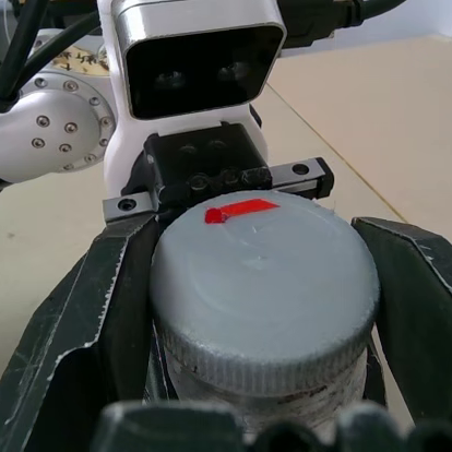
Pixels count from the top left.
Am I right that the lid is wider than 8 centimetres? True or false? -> False
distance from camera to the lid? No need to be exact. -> Roughly 8 centimetres from the viewpoint.
